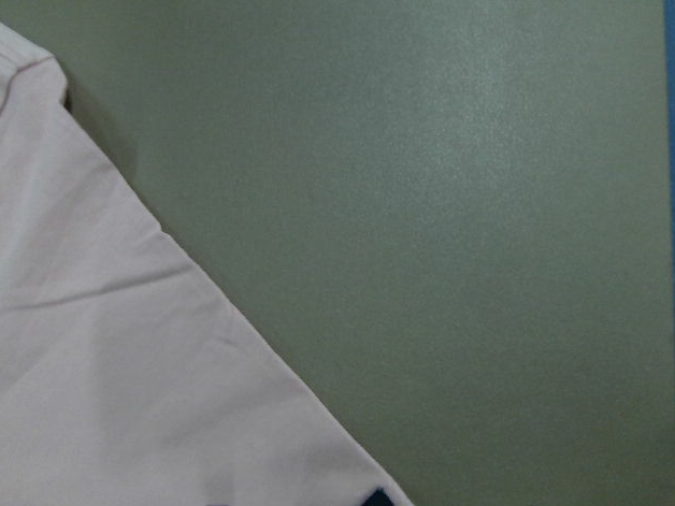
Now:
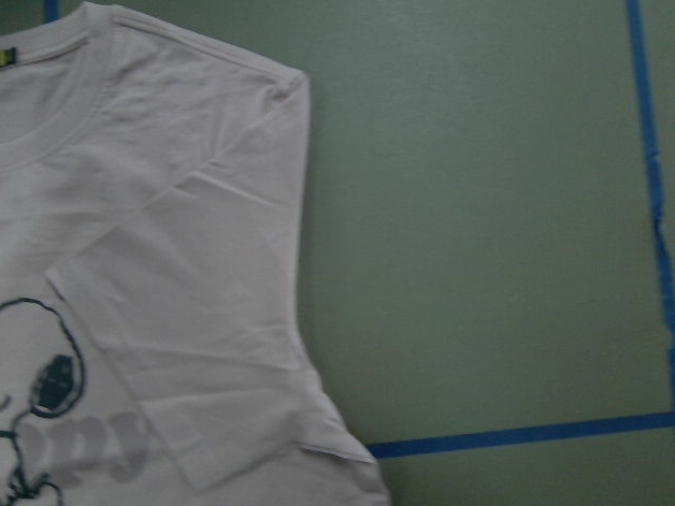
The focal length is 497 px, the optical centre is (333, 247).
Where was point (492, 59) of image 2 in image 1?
[407, 76]
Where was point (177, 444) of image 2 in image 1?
out of view
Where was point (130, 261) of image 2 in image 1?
out of view
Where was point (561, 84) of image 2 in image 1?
[532, 137]
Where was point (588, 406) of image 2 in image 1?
out of view
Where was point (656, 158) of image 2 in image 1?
out of view
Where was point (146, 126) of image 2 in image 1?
out of view
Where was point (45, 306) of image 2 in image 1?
out of view
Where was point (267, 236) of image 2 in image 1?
out of view
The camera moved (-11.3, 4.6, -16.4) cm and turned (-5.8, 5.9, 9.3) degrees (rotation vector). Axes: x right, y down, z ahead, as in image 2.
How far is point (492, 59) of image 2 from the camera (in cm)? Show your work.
In image 1: (407, 76)
Lens distortion: small
With the camera's turn undone = (407, 76) rotated by (5.8, -5.9, -9.3) degrees = (324, 13)
Parallax in x = 324 - 492 = -168 px
Pixels from centre = 324 - 333 = -9 px
Depth = (focal length * move right - pixels from centre * move ahead) / parallax = (497 * (-11.3) - (-9) * (-16.4)) / (-168) = (-5616.1 - 147.6) / (-168) = -5763.7 / (-168) = 34.3 cm
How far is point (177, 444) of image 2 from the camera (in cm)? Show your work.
In image 1: out of view, so can't triangulate
Estimated depth: about 31.2 cm
